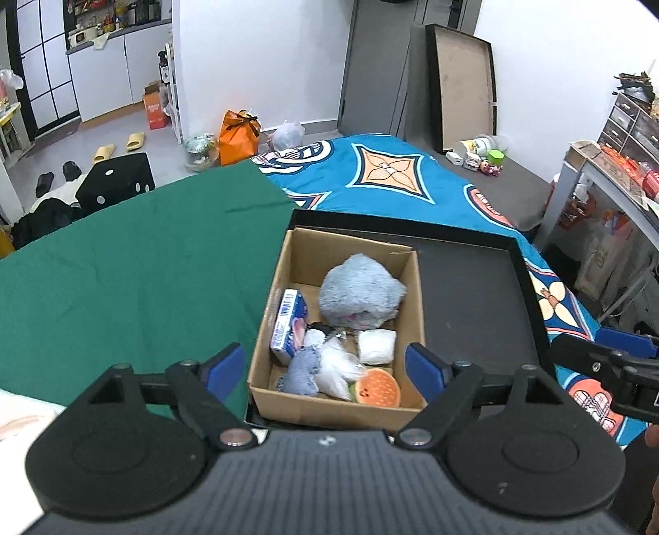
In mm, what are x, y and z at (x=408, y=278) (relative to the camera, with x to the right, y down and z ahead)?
(96, 6, 344)

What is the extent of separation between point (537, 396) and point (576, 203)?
876mm

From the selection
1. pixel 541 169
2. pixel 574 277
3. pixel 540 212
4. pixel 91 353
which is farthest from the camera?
pixel 541 169

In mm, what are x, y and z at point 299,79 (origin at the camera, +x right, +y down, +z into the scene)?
(-136, -1027, 1383)

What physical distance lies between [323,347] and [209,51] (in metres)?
1.413

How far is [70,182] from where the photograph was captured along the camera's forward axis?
1214 millimetres

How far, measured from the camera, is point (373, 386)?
0.951ft

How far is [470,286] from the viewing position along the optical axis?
0.442m

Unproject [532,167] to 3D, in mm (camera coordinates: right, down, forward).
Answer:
(723, -369, 843)

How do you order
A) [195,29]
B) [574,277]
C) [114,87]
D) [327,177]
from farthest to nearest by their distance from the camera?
1. [114,87]
2. [195,29]
3. [574,277]
4. [327,177]

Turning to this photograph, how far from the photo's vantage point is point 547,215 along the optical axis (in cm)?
59.8

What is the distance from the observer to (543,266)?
1.592 ft

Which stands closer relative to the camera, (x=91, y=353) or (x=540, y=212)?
(x=91, y=353)

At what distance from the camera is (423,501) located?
4.0 centimetres

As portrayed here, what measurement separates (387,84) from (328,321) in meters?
1.362

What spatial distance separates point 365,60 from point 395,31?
10.97 inches

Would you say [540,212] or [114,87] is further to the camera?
[114,87]

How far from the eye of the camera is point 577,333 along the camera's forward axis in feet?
1.291

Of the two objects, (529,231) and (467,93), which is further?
(467,93)

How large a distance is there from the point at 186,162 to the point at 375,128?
979 millimetres

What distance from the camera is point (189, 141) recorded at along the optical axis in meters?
1.250

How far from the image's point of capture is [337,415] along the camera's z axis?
0.785ft

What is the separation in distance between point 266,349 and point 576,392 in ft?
1.533
